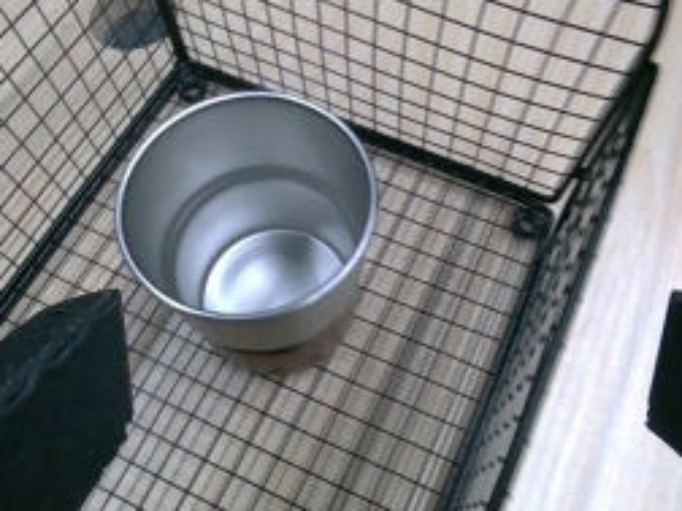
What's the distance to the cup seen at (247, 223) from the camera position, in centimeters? Somewhere near 25 centimeters.
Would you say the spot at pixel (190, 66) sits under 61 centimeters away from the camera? Yes
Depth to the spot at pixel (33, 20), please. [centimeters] The spot at pixel (33, 20) sits about 34 centimeters away.
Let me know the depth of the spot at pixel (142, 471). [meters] Roughly 0.23 meters.
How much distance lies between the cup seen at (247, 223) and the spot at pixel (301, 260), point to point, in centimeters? About 3 centimeters.
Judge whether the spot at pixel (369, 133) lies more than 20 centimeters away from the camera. Yes
